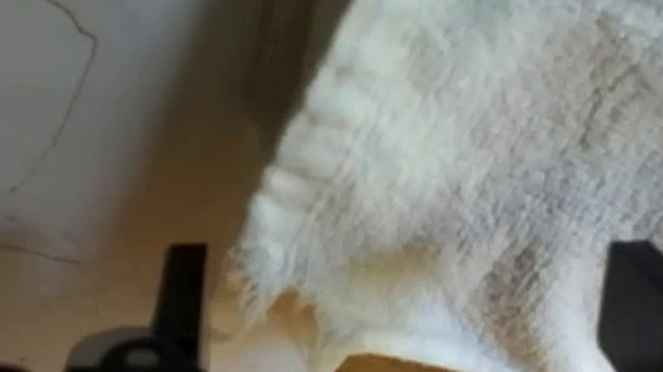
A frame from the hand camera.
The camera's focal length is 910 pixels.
[INFO] camera-to-pixel 515,323 distance: 20 cm
[INFO] more distant of pixel 432,327 / pixel 73,89: pixel 432,327
[INFO] pixel 387,318 distance from lens: 20 cm
